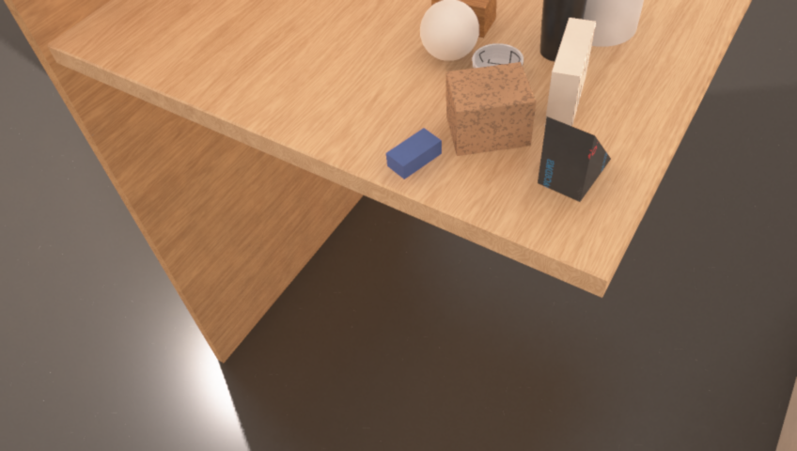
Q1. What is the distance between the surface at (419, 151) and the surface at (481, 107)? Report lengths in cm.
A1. 7.5

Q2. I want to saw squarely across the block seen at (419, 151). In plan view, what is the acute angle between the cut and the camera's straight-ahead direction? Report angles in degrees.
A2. 41

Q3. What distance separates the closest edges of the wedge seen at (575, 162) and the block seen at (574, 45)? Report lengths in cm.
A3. 1.6

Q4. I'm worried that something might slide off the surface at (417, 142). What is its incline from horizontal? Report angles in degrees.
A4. 0

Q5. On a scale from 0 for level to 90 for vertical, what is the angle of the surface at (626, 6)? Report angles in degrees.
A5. 90

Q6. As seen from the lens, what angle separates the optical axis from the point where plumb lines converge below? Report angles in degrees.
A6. 39

